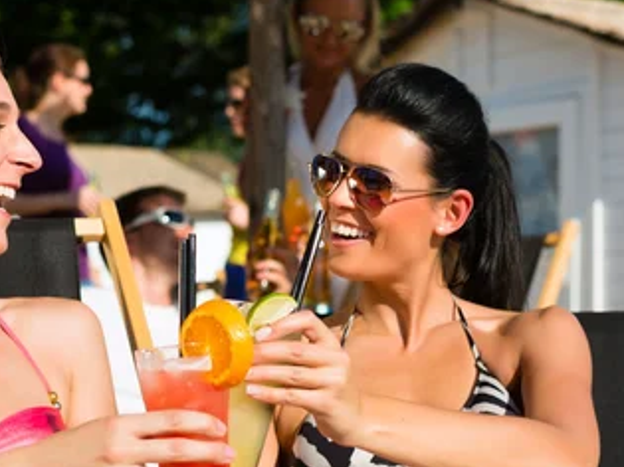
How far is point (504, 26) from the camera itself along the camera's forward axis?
12222mm

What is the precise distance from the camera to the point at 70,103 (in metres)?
6.32

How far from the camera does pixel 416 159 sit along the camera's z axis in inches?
106

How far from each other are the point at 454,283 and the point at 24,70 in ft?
13.2

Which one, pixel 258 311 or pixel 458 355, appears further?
pixel 458 355

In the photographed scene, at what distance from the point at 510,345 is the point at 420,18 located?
1066cm

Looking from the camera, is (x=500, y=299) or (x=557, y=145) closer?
(x=500, y=299)

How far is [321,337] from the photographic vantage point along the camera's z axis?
7.12 feet

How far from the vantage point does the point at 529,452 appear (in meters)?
2.42

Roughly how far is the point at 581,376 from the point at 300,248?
2.11 m

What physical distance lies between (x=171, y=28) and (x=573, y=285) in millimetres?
13468

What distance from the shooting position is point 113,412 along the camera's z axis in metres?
2.67

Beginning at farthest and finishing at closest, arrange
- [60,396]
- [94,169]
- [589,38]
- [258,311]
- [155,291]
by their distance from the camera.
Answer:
[94,169], [589,38], [155,291], [60,396], [258,311]

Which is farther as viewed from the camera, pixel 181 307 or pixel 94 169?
pixel 94 169

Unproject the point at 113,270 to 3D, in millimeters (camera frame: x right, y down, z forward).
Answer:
(-472, 87, 3341)

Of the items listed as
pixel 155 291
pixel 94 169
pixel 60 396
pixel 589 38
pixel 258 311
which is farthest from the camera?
pixel 94 169

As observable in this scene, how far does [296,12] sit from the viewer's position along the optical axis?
482 cm

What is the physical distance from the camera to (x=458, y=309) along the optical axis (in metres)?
2.89

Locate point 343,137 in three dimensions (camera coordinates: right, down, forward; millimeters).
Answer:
(62, -188, 2759)

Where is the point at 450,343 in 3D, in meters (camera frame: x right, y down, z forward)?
(0.27, 0.22, 2.80)

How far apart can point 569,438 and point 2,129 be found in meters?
1.13

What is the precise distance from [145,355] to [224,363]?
144 millimetres

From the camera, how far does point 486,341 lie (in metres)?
2.80
